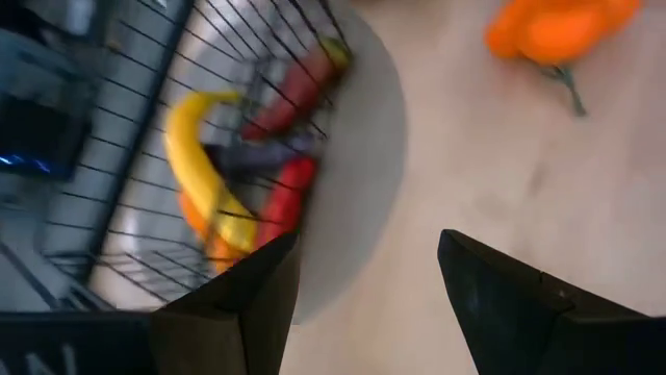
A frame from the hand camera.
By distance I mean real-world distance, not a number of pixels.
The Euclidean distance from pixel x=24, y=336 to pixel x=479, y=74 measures 28.6cm.
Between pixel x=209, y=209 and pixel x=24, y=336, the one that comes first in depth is pixel x=24, y=336.
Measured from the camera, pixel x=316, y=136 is 31.4cm away.
